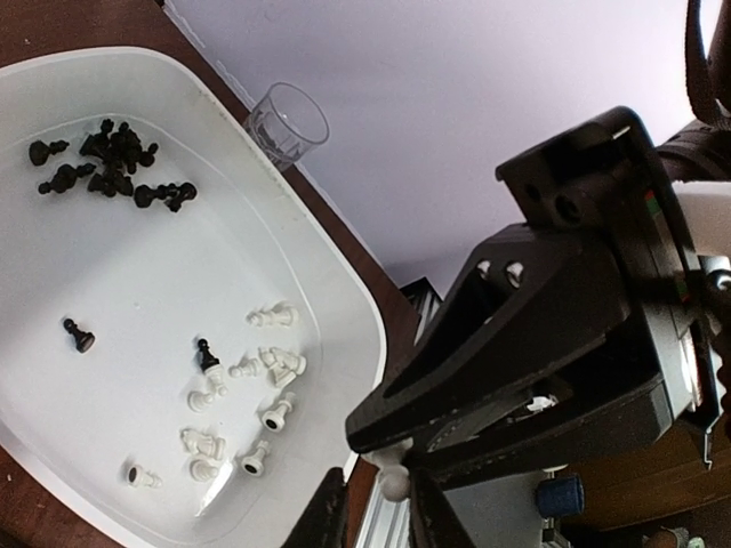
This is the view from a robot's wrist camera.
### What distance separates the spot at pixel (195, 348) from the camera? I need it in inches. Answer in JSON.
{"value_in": 11}

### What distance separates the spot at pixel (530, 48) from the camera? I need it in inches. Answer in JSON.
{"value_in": 15}

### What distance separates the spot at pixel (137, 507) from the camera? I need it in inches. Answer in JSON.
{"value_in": 7}

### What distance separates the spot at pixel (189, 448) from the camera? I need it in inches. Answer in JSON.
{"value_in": 9}

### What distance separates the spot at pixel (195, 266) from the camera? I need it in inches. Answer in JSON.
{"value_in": 12}

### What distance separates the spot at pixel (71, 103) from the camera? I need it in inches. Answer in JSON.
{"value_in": 8}

